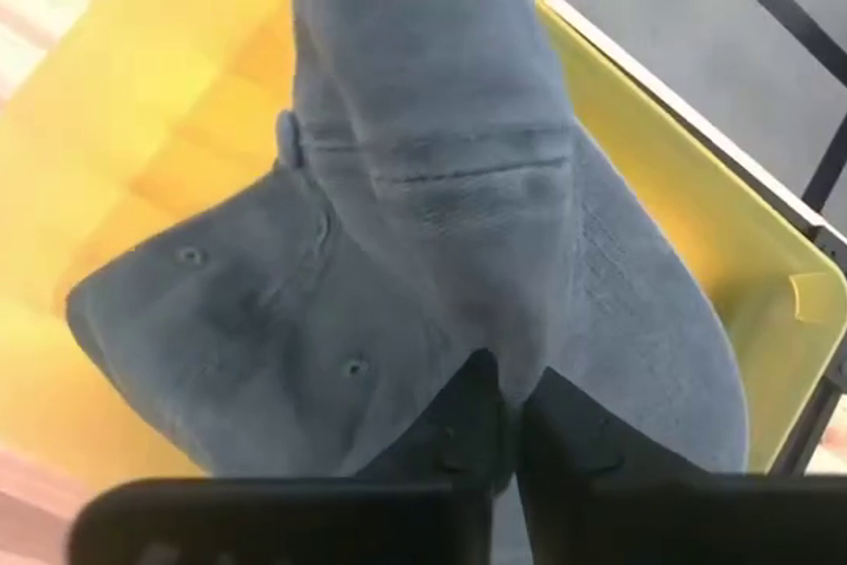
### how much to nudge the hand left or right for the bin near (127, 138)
To line the gripper up with the bin near (127, 138), it needs to move 0.136 m left.

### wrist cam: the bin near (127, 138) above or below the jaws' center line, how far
In the gripper's frame, the bin near (127, 138) sits relative to its pointing line, up or down, at 0.041 m up.

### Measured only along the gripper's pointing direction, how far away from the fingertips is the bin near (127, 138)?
Ignoring sideways offset, the bin near (127, 138) is ahead of the fingertips along the gripper's axis by 0.103 m.

